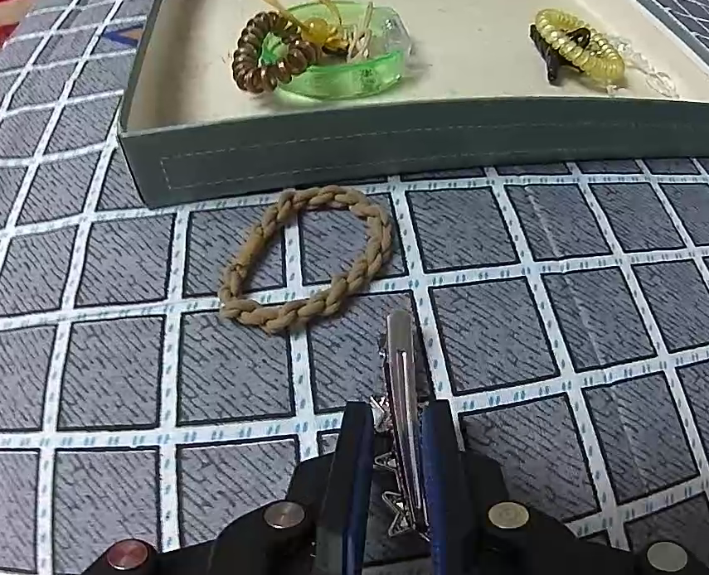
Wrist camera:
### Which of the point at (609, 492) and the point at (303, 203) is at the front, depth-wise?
The point at (609, 492) sits closer.

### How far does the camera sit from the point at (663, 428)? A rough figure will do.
About 13 cm from the camera.

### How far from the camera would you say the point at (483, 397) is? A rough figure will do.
Roughly 14 cm.

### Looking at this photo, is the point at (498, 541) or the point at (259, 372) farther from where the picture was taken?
The point at (259, 372) is further away.

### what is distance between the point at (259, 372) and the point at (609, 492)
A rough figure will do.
About 11 cm apart.

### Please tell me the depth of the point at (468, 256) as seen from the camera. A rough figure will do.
It's 17 cm away.

